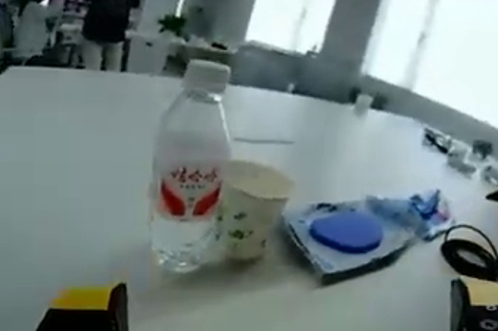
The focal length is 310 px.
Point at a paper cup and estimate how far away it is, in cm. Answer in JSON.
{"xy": [246, 197], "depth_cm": 25.5}
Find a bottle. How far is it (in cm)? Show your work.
Location: (192, 152)
Edge pixels: (153, 161), (222, 170)
Apparent span = sqrt((222 - 153)**2 + (170 - 161)**2) = 70 px
True span ~ 5.2 cm
Depth = focal length * true span / apparent span = 310 * 5.2 / 70 = 23.0 cm
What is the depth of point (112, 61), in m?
2.454
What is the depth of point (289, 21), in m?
3.812
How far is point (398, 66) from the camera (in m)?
2.680
